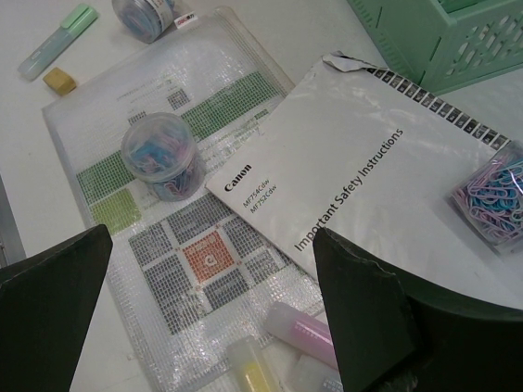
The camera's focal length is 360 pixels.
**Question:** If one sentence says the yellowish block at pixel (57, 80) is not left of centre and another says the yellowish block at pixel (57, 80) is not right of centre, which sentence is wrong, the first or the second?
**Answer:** the first

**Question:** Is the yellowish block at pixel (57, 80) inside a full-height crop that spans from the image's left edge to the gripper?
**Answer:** yes

